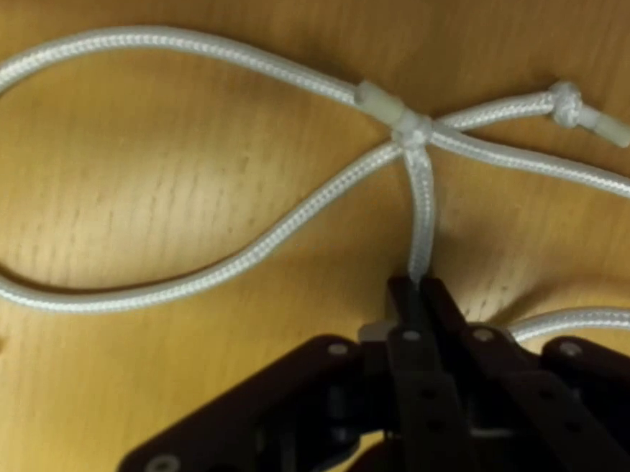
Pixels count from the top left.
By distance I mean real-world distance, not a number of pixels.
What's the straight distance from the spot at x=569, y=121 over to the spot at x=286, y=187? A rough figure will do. 9 cm.
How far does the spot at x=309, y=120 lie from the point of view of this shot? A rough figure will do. 16 cm.
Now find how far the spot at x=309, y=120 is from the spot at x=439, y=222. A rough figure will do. 5 cm.
